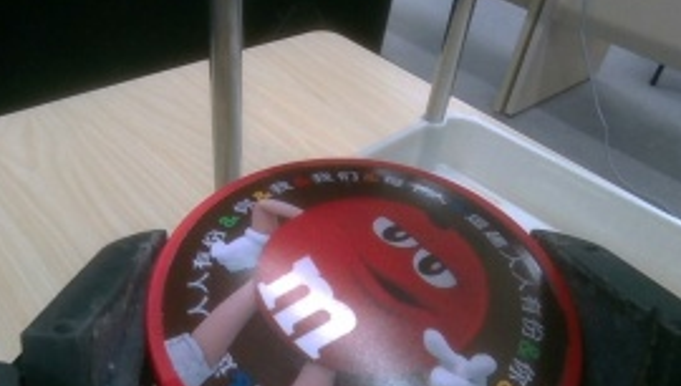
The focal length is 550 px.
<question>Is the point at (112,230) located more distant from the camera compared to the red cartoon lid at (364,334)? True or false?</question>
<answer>True.</answer>
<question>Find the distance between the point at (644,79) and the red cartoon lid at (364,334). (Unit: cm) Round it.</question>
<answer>Between the point at (644,79) and the red cartoon lid at (364,334), the distance is 255 cm.</answer>
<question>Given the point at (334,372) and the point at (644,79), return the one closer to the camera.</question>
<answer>Between the point at (334,372) and the point at (644,79), the lens is nearest to the point at (334,372).</answer>
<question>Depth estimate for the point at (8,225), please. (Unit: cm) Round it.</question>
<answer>In this image, the depth of the point at (8,225) is roughly 34 cm.</answer>
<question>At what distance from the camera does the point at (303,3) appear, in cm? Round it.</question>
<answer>Along the camera's viewing axis, the point at (303,3) is 100 cm out.</answer>
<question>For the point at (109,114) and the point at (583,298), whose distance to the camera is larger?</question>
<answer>Between the point at (109,114) and the point at (583,298), the greater distance from the camera belongs to the point at (109,114).</answer>
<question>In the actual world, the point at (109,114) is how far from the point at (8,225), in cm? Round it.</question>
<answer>Measured point to point, the point at (109,114) and the point at (8,225) are 14 cm apart.</answer>
